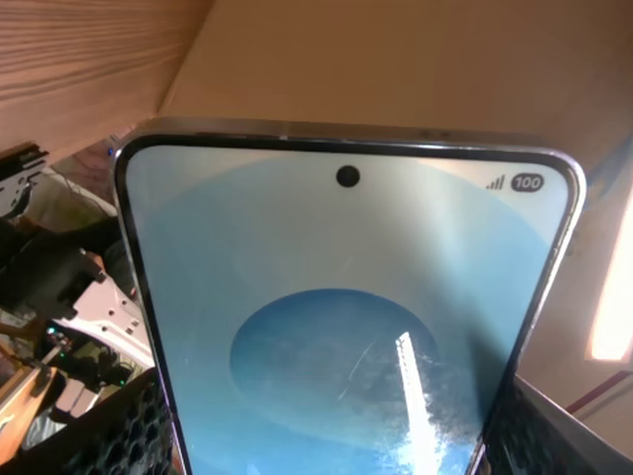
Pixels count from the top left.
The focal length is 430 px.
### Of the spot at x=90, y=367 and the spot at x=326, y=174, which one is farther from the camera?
The spot at x=90, y=367 is the more distant one.

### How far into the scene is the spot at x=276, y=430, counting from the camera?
The depth is 91 mm.

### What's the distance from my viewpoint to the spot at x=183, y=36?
Maybe 766 mm.

